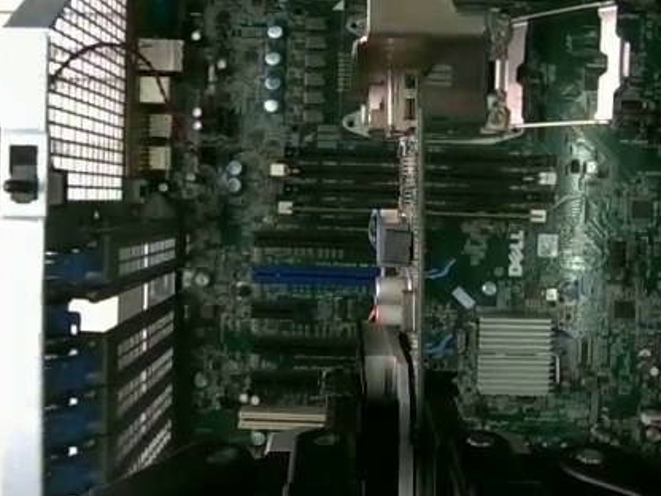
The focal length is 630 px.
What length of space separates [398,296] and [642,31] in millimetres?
281

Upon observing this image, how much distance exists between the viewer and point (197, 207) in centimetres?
36.2

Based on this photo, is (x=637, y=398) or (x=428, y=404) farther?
(x=637, y=398)

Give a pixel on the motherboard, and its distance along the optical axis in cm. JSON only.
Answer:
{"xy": [563, 220], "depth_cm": 35.2}

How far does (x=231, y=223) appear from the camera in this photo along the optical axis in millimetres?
361

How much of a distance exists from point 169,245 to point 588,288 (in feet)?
0.78

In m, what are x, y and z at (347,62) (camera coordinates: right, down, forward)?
(0.010, -0.105, 0.351)

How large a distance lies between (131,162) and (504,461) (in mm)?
275

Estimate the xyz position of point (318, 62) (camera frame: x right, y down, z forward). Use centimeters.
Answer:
(-0.7, -10.4, 34.6)

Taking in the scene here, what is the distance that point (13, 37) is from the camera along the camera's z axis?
0.686 feet

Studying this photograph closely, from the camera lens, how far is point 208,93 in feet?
1.16

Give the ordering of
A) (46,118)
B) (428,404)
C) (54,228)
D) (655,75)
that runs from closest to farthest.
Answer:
(428,404) < (46,118) < (54,228) < (655,75)

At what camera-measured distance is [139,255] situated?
0.29 metres

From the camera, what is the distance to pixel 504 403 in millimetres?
361

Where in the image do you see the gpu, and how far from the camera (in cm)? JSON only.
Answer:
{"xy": [390, 355], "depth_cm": 14.7}

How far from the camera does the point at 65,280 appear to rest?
0.24 m

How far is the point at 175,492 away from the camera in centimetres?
9.3

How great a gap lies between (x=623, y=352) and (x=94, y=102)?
0.31 meters

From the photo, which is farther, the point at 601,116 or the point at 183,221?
the point at 183,221
